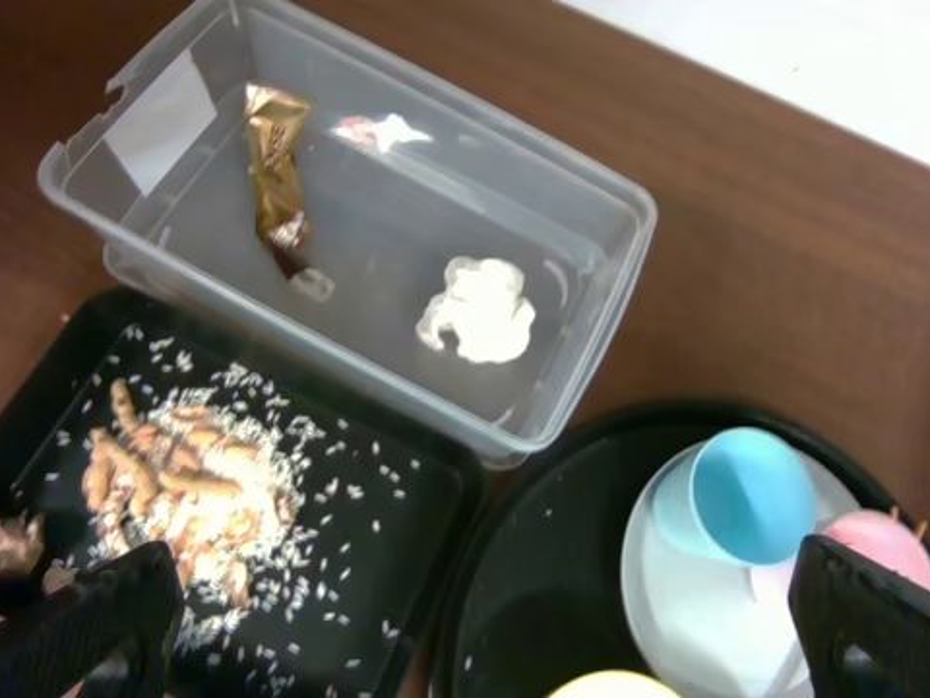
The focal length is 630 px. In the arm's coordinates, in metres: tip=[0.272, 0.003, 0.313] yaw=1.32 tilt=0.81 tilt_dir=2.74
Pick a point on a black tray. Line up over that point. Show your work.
Black tray: at (18, 474)
Where the gripper would land: (406, 574)
Error right in the picture ~ -0.237 m
Error up in the picture ~ 0.054 m
Picture right, in the arm's axes = (cos(yaw), sin(yaw)) = (cos(1.32), sin(1.32)) = (0.248, 0.969)
Picture up, in the arm's axes = (-sin(yaw), cos(yaw)) = (-0.969, 0.248)
Move = error right * picture right + error up * picture up = -0.237 * (0.248, 0.969) + 0.054 * (-0.969, 0.248) = (-0.111, -0.216) m
Target = tip + move = (0.272, 0.003) + (-0.111, -0.216) = (0.161, -0.213) m
Distance to move = sqrt((-0.111)**2 + (-0.216)**2) = 0.243 m
Lined up to begin with (within 0.02 m)? 0.243 >= 0.02, so no
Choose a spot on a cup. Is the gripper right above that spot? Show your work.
Cup: at (733, 505)
Where the gripper would land: (406, 574)
Error right in the picture ~ 0.191 m
Error up in the picture ~ 0.041 m
Picture right, in the arm's axes = (cos(yaw), sin(yaw)) = (cos(1.32), sin(1.32)) = (0.248, 0.969)
Picture up, in the arm's axes = (-sin(yaw), cos(yaw)) = (-0.969, 0.248)
Move = error right * picture right + error up * picture up = 0.191 * (0.248, 0.969) + 0.041 * (-0.969, 0.248) = (0.008, 0.195) m
Target = tip + move = (0.272, 0.003) + (0.008, 0.195) = (0.280, 0.198) m
Distance to move = sqrt(0.008**2 + 0.195**2) = 0.195 m
Lined up (within 0.02 m)? 0.195 >= 0.02, so no
